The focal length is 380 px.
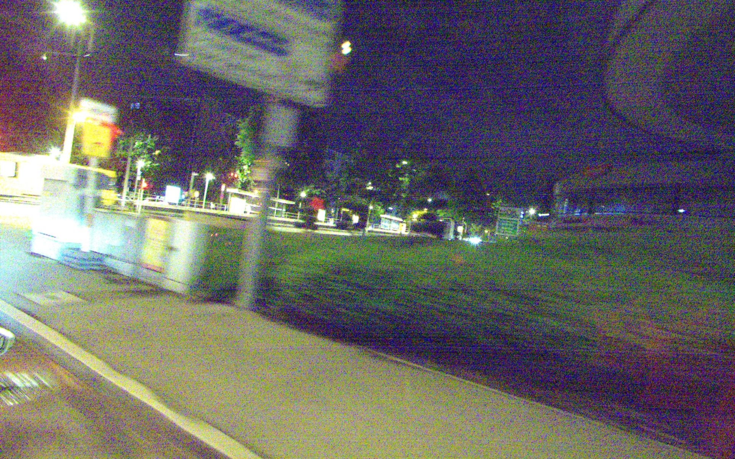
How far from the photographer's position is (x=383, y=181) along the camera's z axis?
133ft

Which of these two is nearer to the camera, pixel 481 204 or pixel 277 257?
pixel 277 257

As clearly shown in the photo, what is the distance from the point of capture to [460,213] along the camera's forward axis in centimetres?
6316

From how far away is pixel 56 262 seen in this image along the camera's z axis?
7.44 m

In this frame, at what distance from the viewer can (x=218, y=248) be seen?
995cm

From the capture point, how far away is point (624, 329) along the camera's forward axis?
376 centimetres

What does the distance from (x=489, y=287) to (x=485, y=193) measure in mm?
64098

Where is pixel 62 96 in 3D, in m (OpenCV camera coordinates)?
(-40.58, -18.27, 49.92)

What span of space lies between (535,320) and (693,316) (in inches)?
58.6

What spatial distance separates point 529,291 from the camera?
431cm

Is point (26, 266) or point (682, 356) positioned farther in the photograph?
point (26, 266)

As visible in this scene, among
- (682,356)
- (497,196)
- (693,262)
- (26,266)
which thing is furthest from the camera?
(497,196)

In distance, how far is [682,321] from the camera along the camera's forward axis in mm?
3708

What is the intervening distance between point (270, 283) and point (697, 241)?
7.60 metres

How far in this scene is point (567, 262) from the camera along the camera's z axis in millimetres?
5100

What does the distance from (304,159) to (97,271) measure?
77.0 ft

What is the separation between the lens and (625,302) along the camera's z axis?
4125 mm

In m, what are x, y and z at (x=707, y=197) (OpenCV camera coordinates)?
(40.54, -4.92, 45.26)

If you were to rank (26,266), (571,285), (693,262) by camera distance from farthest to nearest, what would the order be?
(26,266), (693,262), (571,285)

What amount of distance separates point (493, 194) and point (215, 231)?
70.9 meters

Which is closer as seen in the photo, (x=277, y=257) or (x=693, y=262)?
(x=693, y=262)

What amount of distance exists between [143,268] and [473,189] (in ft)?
208

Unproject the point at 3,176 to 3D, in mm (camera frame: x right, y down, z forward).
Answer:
(-27423, -4572, 28346)
